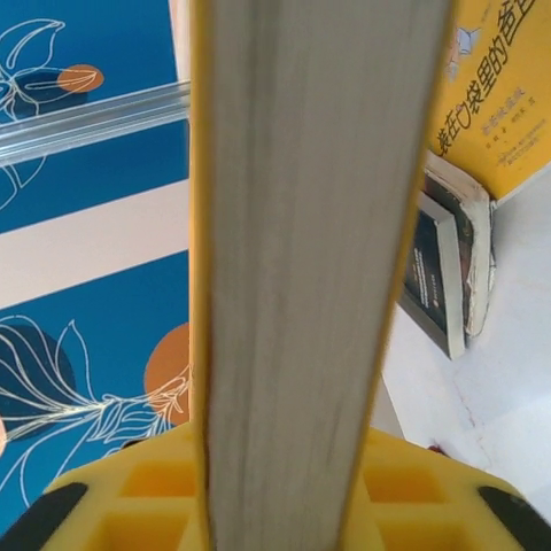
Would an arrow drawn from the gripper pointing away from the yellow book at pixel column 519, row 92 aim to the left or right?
Left.
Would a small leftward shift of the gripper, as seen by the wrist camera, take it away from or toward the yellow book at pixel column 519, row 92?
Away from.
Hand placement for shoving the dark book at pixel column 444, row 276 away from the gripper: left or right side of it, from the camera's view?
Left.
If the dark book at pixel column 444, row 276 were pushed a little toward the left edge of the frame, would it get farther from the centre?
No.
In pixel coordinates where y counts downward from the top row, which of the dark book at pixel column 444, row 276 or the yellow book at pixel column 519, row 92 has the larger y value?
The dark book.
